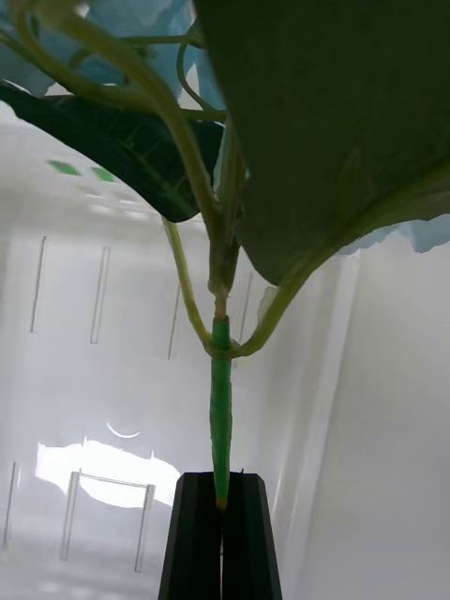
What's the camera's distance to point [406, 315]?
Approx. 0.284 metres
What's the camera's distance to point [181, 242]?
Approx. 0.276 metres
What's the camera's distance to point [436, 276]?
Approx. 0.281 metres
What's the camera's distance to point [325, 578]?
Approx. 0.298 metres
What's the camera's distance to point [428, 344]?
Approx. 0.285 metres
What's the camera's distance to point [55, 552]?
Approx. 0.292 metres
